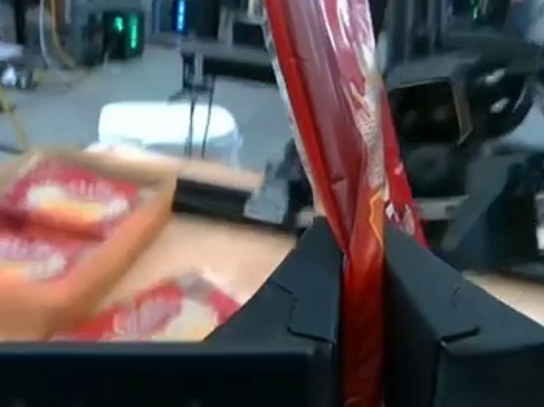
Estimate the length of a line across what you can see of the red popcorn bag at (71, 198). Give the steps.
True size ~ 13.6 cm
Edge pixels: (11, 186), (131, 211)
Size in the image = sqrt((131 - 11)**2 + (211 - 186)**2) = 123 px
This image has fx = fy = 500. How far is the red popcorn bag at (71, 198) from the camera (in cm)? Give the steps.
Distance = focal length * true size / size in the image = 500 * 13.6 / 123 = 55.3 cm
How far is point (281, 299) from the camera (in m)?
0.070
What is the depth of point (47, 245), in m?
0.460
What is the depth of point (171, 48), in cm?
536.9
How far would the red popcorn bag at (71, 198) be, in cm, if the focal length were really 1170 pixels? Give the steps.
Distance = focal length * true size / size in the image = 1170 * 13.6 / 123 = 129.4 cm
